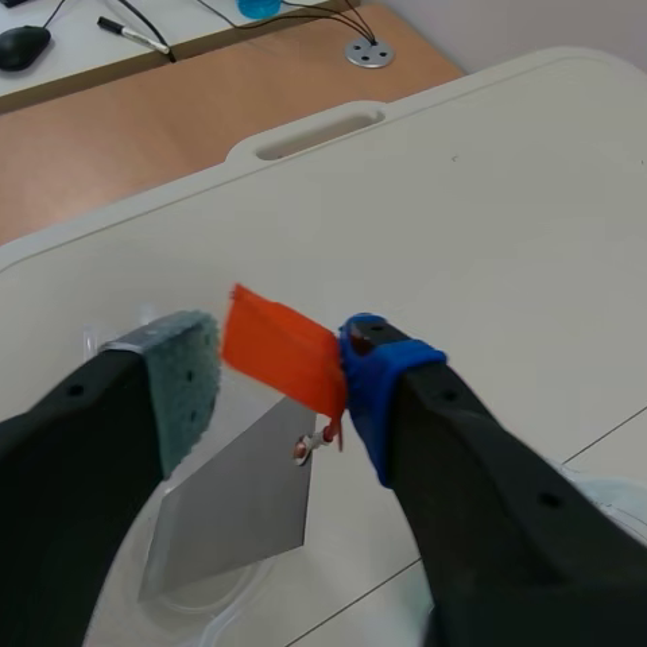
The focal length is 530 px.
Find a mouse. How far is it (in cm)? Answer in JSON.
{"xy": [19, 46], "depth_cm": 72.4}
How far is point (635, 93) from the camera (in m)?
0.408
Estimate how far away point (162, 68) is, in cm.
75.4
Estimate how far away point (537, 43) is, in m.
0.657
